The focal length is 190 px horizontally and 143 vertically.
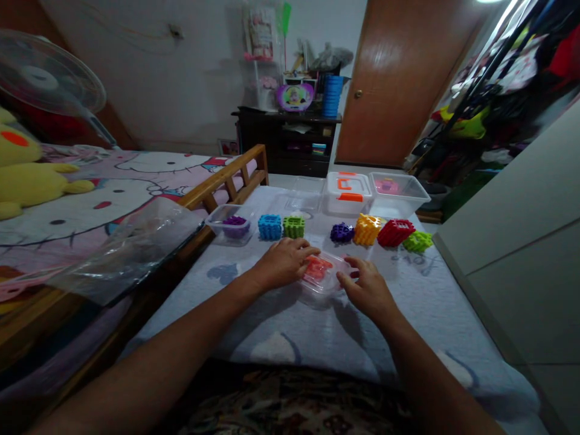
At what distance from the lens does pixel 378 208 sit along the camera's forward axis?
1.953 feet

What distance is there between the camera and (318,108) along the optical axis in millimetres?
1618

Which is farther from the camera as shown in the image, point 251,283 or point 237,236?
point 237,236

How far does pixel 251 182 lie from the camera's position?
0.990 m

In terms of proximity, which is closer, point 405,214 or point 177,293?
point 177,293

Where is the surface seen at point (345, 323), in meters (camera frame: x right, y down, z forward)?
(0.103, 0.259, 0.343)

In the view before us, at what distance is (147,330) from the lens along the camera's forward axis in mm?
345

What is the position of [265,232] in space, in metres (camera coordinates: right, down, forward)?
(-0.062, 0.051, 0.499)

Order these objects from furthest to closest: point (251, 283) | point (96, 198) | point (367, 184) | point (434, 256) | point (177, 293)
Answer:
point (96, 198) → point (367, 184) → point (434, 256) → point (177, 293) → point (251, 283)

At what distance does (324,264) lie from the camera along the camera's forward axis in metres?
0.375

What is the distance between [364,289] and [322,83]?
2.031 metres

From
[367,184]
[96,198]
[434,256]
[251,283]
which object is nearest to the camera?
[251,283]

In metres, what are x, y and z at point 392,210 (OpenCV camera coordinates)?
(0.345, -0.030, 0.600)

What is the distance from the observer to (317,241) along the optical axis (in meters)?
0.507

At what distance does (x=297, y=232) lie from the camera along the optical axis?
1.620ft

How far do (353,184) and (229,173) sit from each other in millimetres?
461

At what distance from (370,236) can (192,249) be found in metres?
0.525

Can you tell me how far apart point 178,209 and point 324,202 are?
17.05 inches

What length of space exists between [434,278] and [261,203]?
0.565 m

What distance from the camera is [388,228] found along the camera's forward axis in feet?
1.505

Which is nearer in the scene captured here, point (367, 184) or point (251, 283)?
point (251, 283)

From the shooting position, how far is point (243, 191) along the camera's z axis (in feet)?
2.974

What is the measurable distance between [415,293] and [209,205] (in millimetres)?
662
